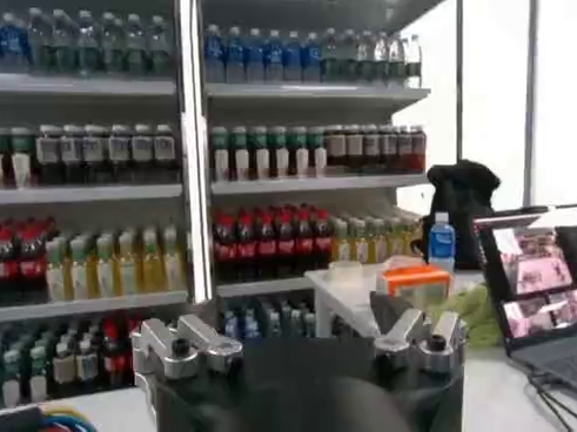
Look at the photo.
[request] Tell me the distance from the viewpoint to the spot at (81, 356). (Unit: m)
[reply] 1.23 meters from the camera.
[request] distance from camera to the spot at (52, 352) (m)?
[reply] 1.27 meters or so.
[request] how far between the spot at (491, 190) and the spot at (54, 186)
(Unit: m)
[reply] About 1.50 meters apart.
[request] Give the depth of the spot at (393, 164) relative to the camera. (Unit: m)
[reply] Depth: 1.56 meters.
